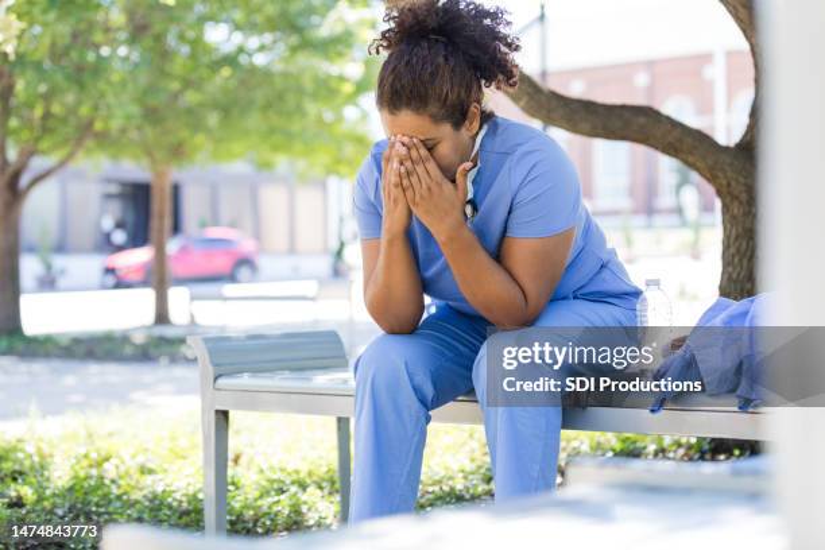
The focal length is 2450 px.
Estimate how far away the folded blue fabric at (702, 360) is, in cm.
536.5
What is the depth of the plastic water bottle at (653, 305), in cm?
631.3
